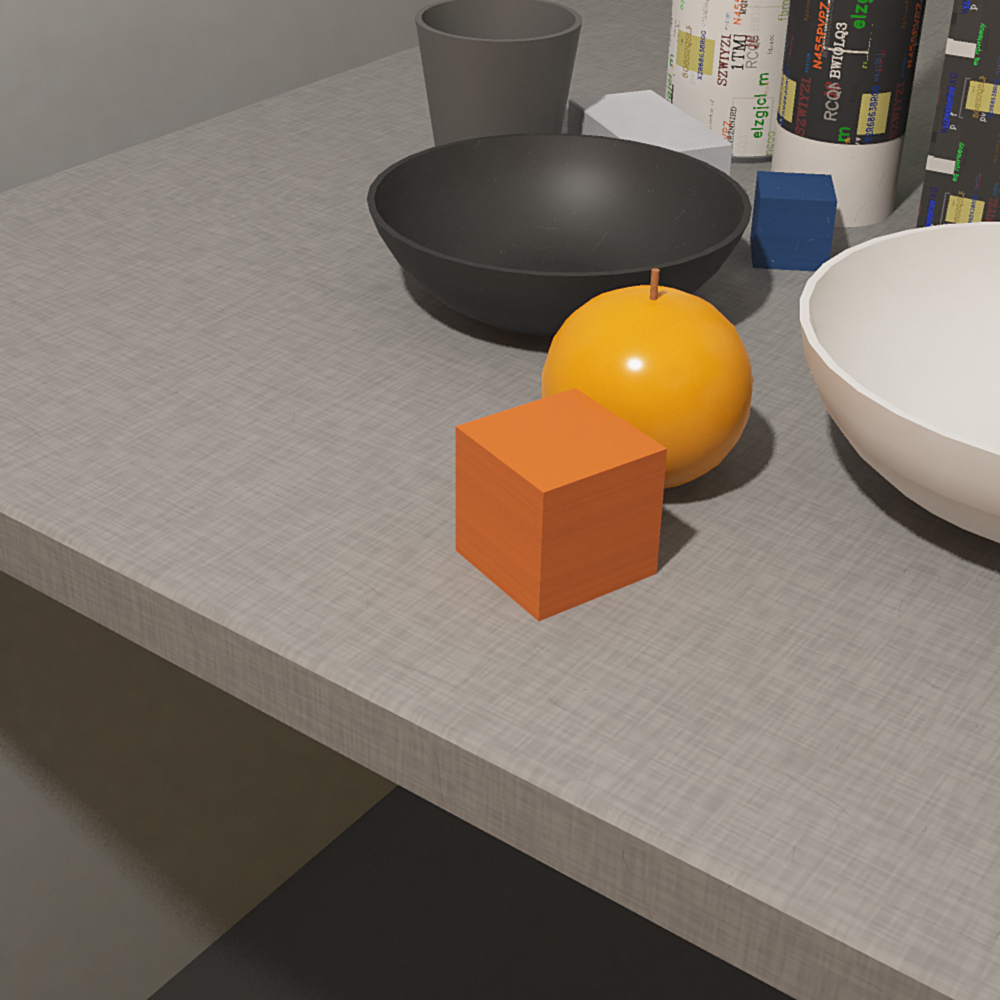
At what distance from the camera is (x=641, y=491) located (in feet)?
1.54

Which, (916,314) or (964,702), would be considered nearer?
(964,702)

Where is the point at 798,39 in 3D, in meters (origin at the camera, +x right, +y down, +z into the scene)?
(0.134, -0.207, 0.707)

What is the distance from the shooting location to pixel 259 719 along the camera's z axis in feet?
4.13

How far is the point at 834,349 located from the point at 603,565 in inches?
5.34

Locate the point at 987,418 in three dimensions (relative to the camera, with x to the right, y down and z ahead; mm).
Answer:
(178, -30, 572)

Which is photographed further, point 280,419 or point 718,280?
point 718,280

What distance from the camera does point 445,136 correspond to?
744mm

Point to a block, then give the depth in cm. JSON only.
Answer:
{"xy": [558, 501], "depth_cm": 45.2}

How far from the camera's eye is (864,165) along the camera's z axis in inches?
28.39

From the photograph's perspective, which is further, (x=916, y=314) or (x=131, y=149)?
(x=131, y=149)

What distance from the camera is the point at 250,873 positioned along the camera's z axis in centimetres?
132.4

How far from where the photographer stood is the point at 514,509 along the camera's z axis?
0.46 metres

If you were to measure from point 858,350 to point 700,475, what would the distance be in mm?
87

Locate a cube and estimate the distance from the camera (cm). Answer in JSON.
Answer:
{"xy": [792, 220], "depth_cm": 68.1}

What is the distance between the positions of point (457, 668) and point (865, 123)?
38.3cm

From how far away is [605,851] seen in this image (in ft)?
1.34

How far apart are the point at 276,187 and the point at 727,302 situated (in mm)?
240

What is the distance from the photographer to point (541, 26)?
0.76m
